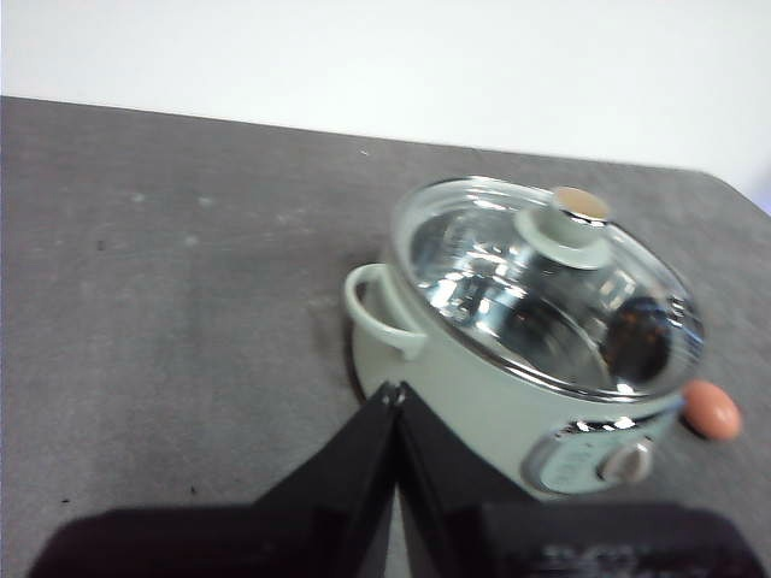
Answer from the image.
Q: If the image's left-right axis were kept as is, which side of the lid would the round knob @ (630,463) be on: left or right?
a. left b. right
A: b
Q: Pushing it toward the image centre, which direction does the round knob go: left or right?
a. right b. left
A: b
Q: If the lid were moved to the opposite side of the gripper, would it then be to the left of the gripper from the camera's view?
a. yes b. no
A: a
Q: Is `depth(the round knob) - depth(the lid)` positive or negative?
a. negative b. positive
A: a
Q: If a torch held at the camera lights two identical objects, which ends up lit more strongly, the lid or the round knob?
a. the lid b. the round knob
A: b
